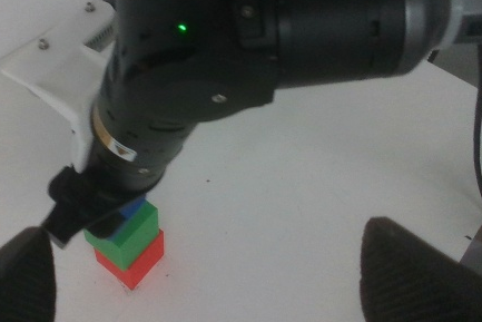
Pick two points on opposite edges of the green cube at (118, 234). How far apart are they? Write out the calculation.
True span ~ 6.3 cm
Edges: (102, 253), (148, 203)
Apparent span = sqrt((148 - 102)**2 + (253 - 203)**2) = 68 px
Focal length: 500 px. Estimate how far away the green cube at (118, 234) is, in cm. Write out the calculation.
Depth = focal length * true span / apparent span = 500 * 6.3 / 68 = 46.3 cm
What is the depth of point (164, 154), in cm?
28.6
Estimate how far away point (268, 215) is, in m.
0.560
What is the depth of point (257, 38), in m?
0.192
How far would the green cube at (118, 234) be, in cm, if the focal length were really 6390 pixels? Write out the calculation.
Depth = focal length * true span / apparent span = 6390 * 6.3 / 68 = 592.0 cm
